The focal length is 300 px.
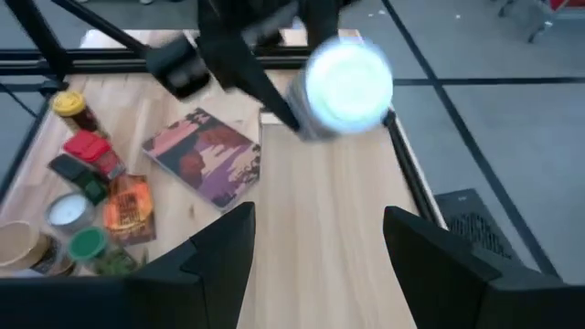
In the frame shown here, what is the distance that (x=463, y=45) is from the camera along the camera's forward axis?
2.241 meters

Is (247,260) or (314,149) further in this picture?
(314,149)

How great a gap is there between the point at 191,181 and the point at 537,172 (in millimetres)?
1847

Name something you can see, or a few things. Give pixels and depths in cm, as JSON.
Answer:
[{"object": "shelf", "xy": [319, 219], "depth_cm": 36.2}]

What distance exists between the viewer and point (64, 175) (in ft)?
1.456

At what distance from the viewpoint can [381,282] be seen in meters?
0.324

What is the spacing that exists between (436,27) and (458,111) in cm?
94.2

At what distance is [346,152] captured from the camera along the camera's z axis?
0.425m

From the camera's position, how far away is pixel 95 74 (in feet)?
2.255

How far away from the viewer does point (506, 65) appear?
7.009 ft

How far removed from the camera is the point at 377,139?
444 millimetres

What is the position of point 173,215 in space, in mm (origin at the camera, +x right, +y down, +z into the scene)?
(-207, 85, 506)

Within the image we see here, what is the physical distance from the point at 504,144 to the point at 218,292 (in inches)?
80.61

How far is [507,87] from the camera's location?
1994 millimetres

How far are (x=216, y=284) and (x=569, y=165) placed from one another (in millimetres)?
2218

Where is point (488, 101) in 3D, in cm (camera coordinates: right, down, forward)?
(125.9, -41.3, 189.4)

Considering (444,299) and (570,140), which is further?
(570,140)

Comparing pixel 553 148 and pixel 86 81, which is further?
pixel 553 148
